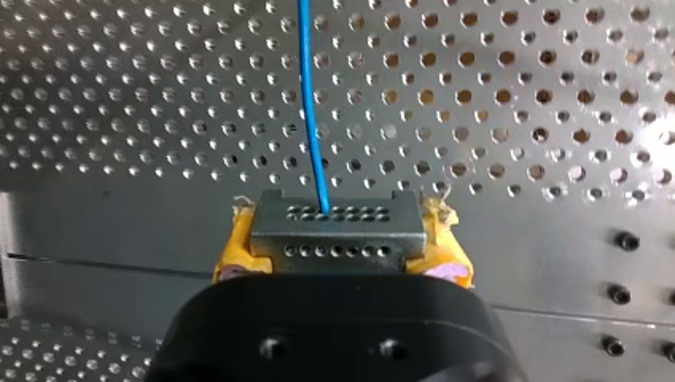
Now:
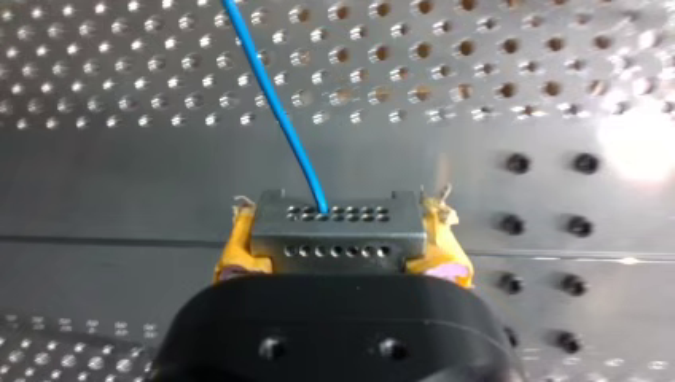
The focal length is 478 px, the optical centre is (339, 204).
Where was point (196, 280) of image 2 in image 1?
hidden
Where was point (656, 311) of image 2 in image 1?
out of view
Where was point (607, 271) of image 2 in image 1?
out of view
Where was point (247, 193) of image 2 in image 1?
hidden
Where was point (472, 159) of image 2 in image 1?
[581, 230]
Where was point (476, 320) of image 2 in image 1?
on the gripper
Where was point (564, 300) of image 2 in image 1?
[659, 362]
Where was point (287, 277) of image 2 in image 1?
on the gripper
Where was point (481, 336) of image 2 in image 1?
on the gripper
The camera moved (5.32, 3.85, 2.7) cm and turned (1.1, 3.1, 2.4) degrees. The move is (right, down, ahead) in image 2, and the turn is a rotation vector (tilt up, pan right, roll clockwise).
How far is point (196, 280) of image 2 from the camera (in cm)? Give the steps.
In image 1: hidden, so can't triangulate
Depth by eye ≈ 30.3 cm
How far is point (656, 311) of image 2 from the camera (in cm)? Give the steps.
In image 1: out of view, so can't triangulate
Depth by eye ≈ 24.9 cm
